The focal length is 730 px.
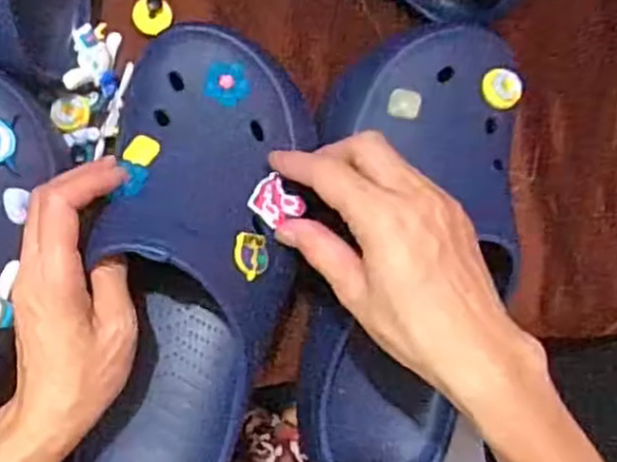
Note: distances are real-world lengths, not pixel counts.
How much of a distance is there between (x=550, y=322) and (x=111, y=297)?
31.9 centimetres

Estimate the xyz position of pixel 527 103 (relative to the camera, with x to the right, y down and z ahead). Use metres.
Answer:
(0.154, -0.091, 0.564)

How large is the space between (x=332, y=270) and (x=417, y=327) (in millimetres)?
58

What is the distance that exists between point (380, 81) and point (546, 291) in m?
0.192

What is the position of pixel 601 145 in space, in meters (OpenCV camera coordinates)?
(0.206, -0.060, 0.568)

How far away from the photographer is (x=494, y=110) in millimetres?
464

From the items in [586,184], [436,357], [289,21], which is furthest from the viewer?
[586,184]

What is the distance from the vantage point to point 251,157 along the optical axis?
398 mm

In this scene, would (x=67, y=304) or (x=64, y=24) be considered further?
(x=64, y=24)

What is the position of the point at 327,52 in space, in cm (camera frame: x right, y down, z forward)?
(1.0, -11.9, 50.5)

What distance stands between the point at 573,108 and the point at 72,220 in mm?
387

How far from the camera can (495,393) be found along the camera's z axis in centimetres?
33.5

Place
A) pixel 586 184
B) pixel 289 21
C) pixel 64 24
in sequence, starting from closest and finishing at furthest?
pixel 64 24, pixel 289 21, pixel 586 184

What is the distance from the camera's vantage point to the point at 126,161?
0.379 metres

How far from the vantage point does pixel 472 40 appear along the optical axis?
47.4 cm

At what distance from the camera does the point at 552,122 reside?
1.850ft

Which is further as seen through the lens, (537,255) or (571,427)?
(537,255)

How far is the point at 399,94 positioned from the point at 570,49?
0.604 ft

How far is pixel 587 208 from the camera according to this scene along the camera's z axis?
1.817 ft

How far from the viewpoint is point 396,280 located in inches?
13.27

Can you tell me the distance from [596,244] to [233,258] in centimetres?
30.1

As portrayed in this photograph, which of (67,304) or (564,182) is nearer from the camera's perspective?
(67,304)

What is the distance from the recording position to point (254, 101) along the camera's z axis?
1.339ft
